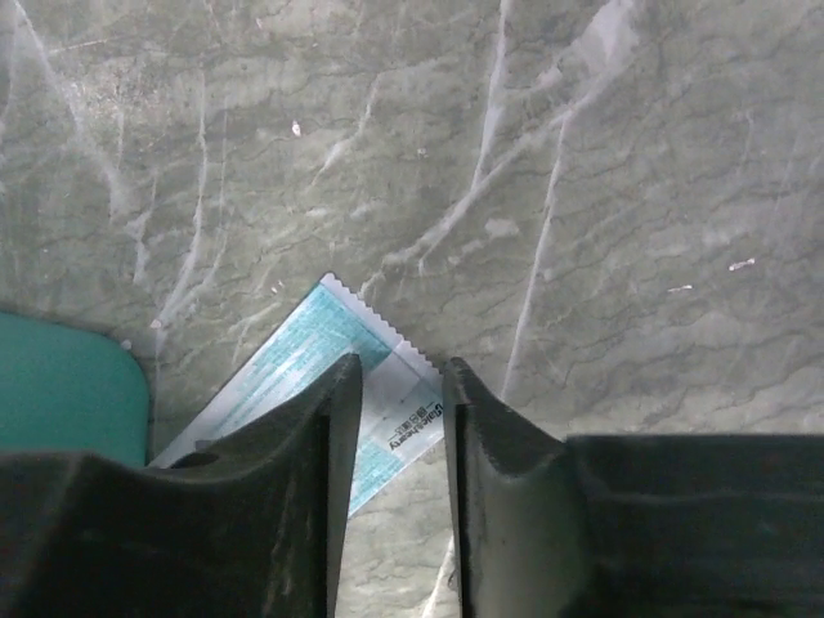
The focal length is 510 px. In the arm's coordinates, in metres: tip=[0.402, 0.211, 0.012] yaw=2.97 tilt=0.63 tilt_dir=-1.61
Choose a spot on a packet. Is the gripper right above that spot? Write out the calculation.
Packet: at (299, 361)
Where the gripper would land: (412, 359)
Gap right in the picture ~ -0.033 m
Gap up in the picture ~ -0.001 m
Picture right, in the arm's axes = (cos(yaw), sin(yaw)) = (cos(2.97), sin(2.97)) = (-0.985, 0.171)
Picture up, in the arm's axes = (-sin(yaw), cos(yaw)) = (-0.171, -0.985)
Move = gap right * picture right + gap up * picture up = -0.033 * (-0.985, 0.171) + (-0.001) * (-0.171, -0.985) = (0.033, -0.005) m
New position = tip + move = (0.402, 0.211) + (0.033, -0.005) = (0.435, 0.206) m
Distance to move = sqrt(0.033**2 + (-0.005)**2) = 0.033 m
Lined up (within 0.02 m)? 0.033 >= 0.02, so no
